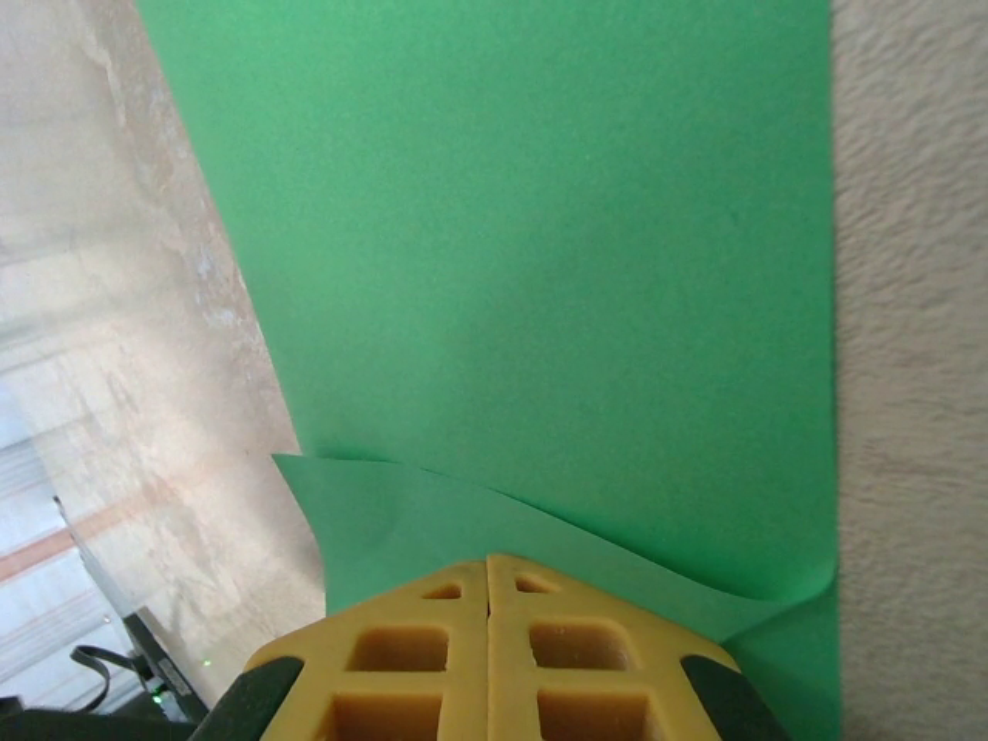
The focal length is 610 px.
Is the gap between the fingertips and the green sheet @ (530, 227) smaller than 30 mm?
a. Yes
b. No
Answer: b
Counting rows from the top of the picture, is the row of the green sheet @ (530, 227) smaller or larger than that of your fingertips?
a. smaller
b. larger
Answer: a
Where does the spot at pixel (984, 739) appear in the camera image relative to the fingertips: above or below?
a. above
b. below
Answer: b
